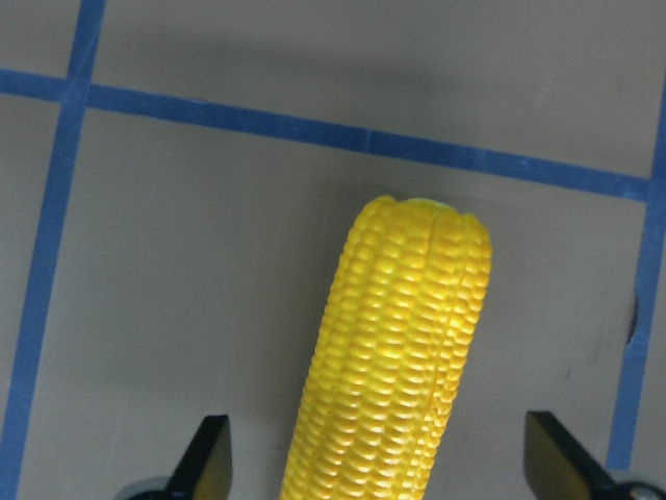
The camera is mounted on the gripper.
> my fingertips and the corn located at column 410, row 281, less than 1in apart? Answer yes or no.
no
